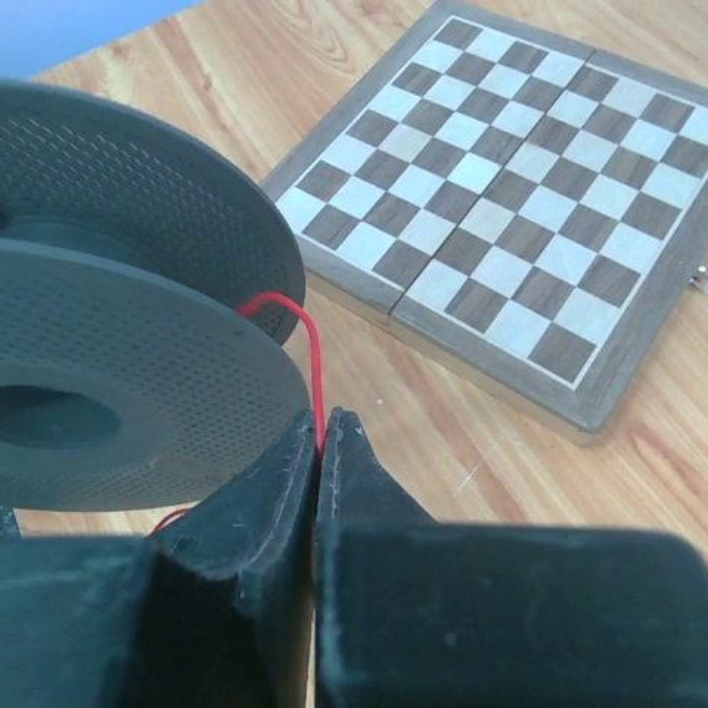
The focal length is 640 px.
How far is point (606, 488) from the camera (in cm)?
36.5
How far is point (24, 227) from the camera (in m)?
0.226
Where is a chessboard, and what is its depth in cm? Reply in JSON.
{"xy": [508, 191], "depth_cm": 43.9}
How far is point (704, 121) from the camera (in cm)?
44.9
